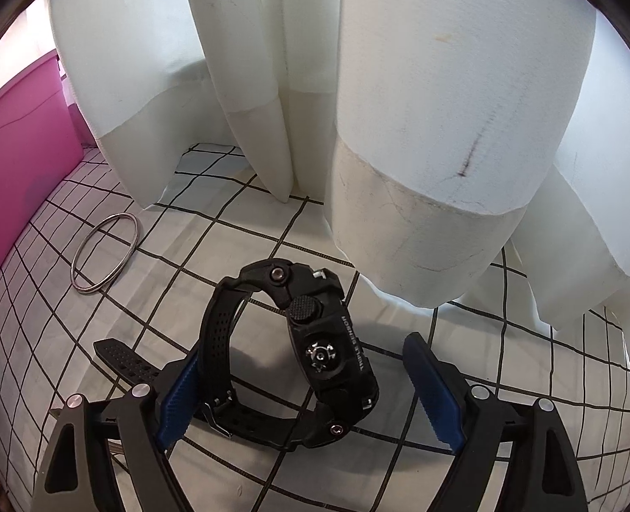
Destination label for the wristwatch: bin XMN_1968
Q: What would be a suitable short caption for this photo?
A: Gripper reaching for a black watch
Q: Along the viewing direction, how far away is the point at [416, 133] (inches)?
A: 2.4 in
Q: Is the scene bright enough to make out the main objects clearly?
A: Yes, the light is bright enough to see the main objects clearly.
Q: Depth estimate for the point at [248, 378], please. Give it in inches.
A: 4.2 in
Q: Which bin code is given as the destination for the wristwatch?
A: XMN_1968
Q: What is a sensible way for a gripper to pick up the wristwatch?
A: Grip it gently by the strap
